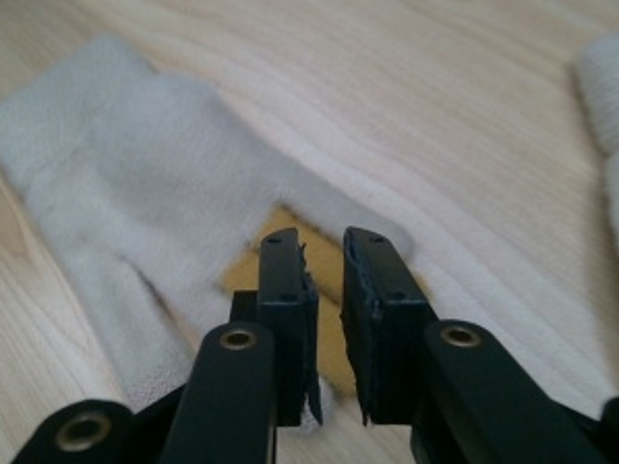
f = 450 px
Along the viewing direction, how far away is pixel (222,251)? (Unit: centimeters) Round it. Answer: roughly 17cm
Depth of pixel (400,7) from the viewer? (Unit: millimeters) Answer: roughly 225mm
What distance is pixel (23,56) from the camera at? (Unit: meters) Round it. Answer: roughly 0.22m
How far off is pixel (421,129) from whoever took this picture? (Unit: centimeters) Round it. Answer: roughly 19cm
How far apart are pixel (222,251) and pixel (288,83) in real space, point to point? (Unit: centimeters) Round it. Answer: roughly 9cm
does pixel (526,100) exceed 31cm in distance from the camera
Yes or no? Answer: no
